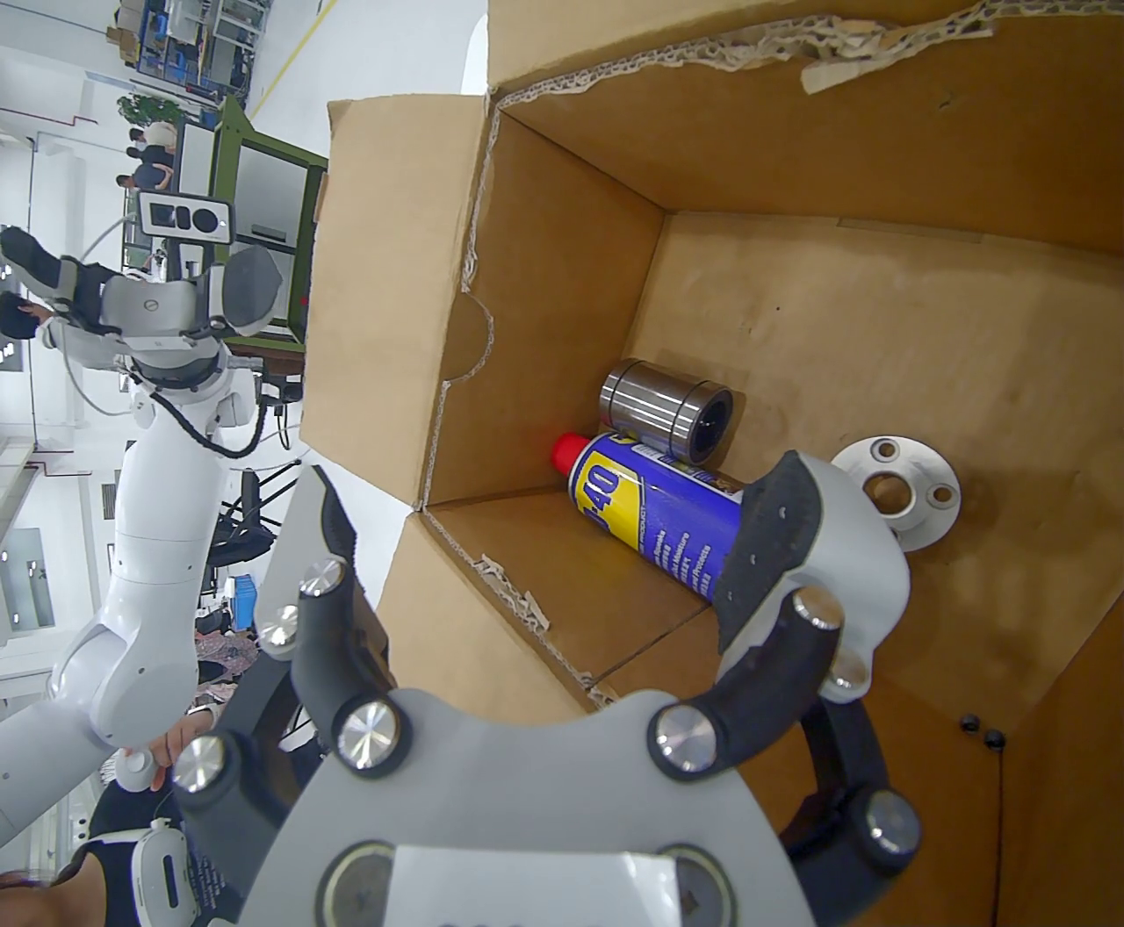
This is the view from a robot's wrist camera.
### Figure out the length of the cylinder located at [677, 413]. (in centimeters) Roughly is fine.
8 centimeters

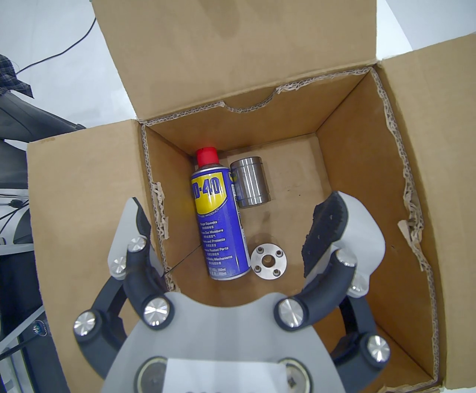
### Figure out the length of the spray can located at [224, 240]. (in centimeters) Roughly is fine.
19 centimeters

